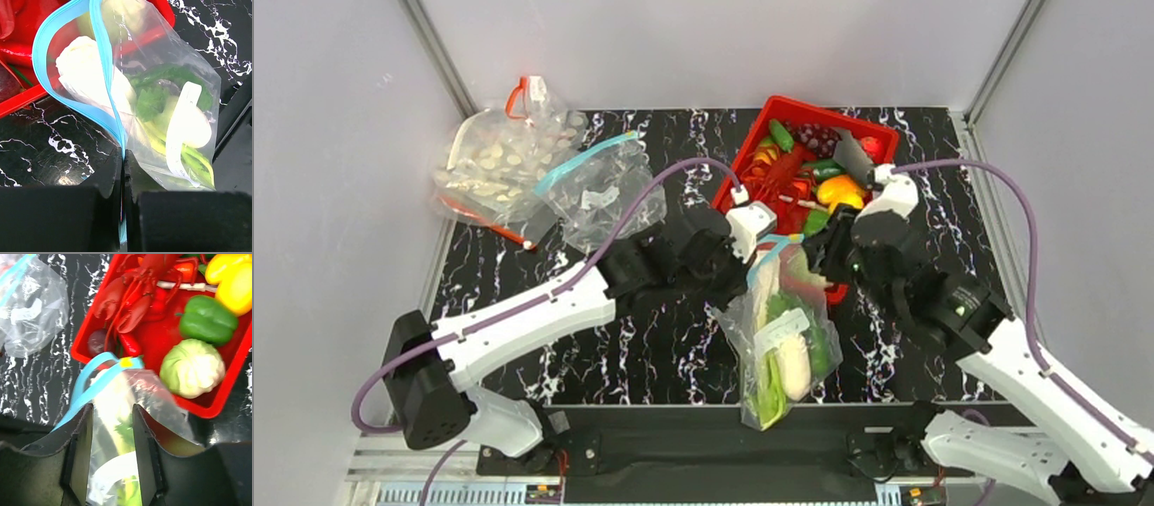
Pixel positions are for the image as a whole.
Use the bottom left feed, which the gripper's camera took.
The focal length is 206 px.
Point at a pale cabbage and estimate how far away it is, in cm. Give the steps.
Pixel: (191, 367)
Opposite edges: (173, 348), (211, 390)
Size in pixels = sqrt((211 - 173)^2 + (390 - 348)^2) = 57 px
True size ≈ 8.9 cm
Depth = focal length * true size / size in pixels = 206 * 8.9 / 57 = 32.2 cm
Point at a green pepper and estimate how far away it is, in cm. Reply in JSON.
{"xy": [207, 319], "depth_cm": 32.6}
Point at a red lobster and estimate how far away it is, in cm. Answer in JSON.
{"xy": [140, 291], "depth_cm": 36.6}
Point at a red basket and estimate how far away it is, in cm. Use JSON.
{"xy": [218, 406], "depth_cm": 29.1}
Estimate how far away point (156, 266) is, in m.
0.358
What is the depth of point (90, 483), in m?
0.303
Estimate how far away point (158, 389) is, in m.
0.249
